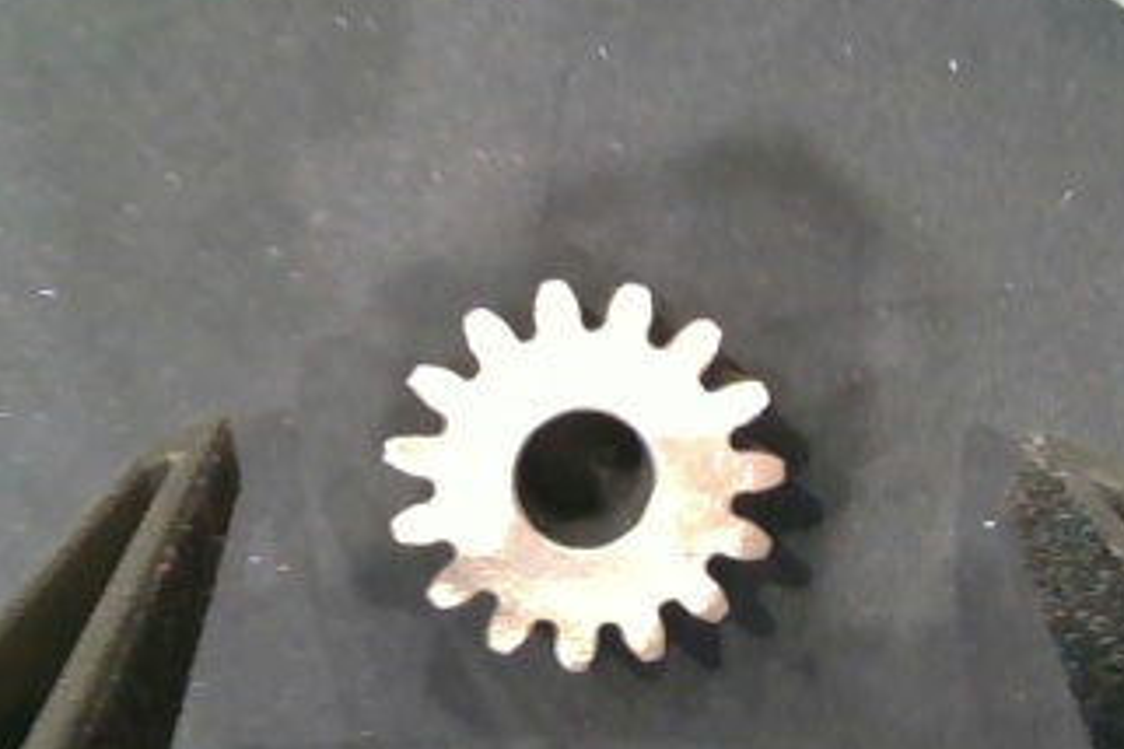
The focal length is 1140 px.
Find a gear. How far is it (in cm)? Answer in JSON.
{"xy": [586, 474], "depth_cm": 13.9}
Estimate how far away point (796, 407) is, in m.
0.147
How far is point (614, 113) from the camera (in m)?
0.141
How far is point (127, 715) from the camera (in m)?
0.091
